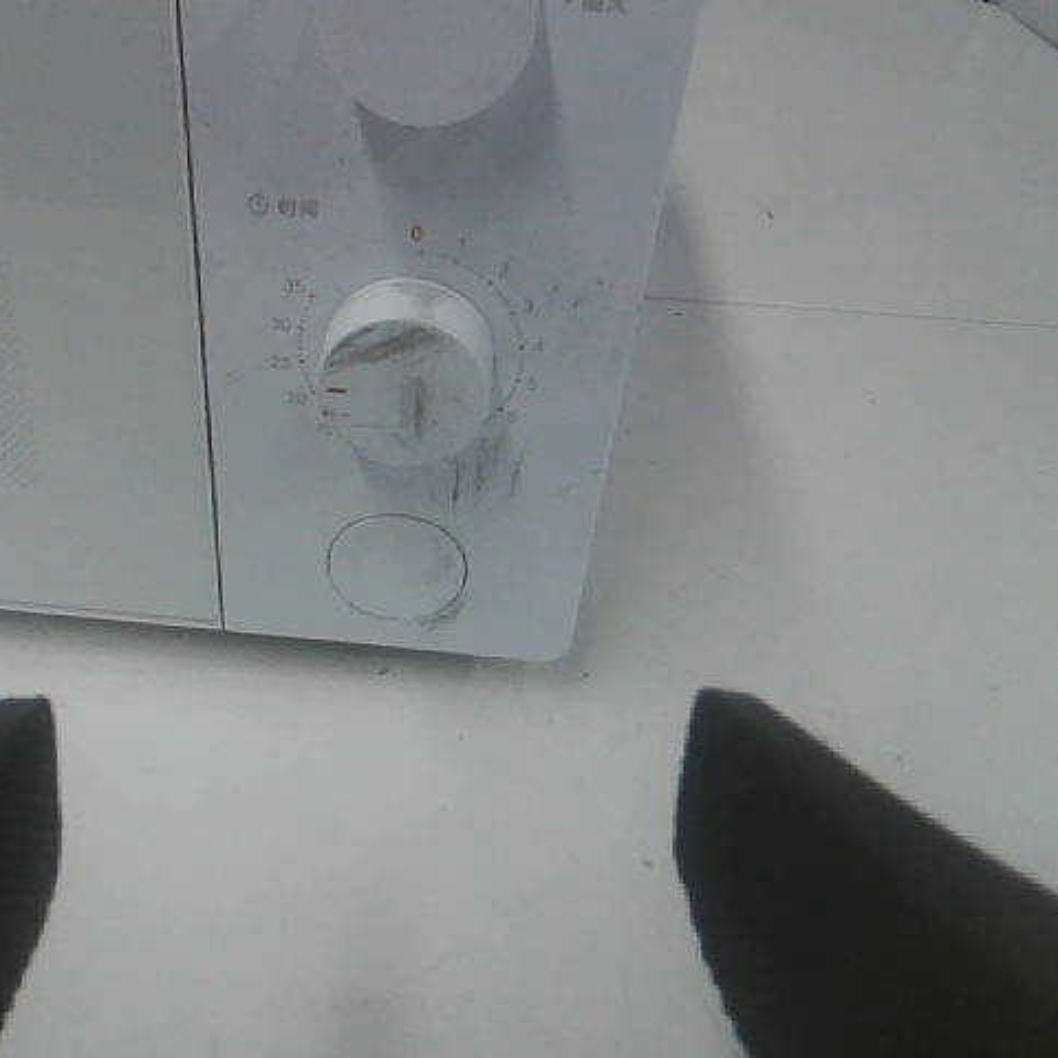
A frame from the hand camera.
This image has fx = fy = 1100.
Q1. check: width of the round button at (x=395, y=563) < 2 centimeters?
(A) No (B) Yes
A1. A

